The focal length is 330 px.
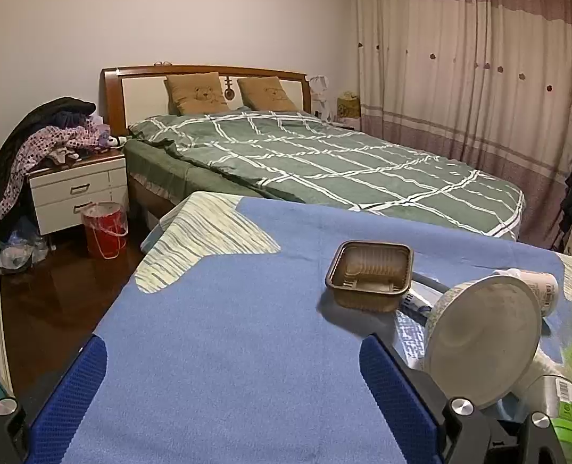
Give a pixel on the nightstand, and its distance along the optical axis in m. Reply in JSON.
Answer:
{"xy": [76, 192], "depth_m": 1.528}

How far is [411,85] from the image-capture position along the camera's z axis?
285.9 cm

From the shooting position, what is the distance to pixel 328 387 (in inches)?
7.58

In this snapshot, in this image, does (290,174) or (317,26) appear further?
(317,26)

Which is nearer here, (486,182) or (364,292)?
(364,292)

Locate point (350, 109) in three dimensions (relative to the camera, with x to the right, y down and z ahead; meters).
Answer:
(0.740, -1.332, 3.381)

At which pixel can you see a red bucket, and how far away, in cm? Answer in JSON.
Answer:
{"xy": [104, 228], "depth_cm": 153.8}

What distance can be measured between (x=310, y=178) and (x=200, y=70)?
1.55 m

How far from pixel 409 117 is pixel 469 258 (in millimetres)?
3025

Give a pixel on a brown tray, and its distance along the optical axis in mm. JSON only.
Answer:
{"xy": [370, 275], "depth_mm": 295}

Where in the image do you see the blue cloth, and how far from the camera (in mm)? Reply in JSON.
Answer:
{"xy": [222, 379], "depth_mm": 188}

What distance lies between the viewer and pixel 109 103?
177.3cm

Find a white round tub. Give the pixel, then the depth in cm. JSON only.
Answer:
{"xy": [482, 340], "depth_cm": 17.3}

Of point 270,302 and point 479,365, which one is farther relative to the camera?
point 270,302

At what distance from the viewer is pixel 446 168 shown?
183.3 cm

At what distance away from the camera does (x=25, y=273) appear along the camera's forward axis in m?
1.36

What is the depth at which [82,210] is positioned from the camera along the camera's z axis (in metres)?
1.58

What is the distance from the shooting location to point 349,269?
298 mm

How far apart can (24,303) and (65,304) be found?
238mm

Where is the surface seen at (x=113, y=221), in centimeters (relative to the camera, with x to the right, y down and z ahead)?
(-91.1, -6.3, 157.2)

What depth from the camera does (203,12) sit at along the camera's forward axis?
2.05 meters

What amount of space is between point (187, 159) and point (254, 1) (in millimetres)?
1867
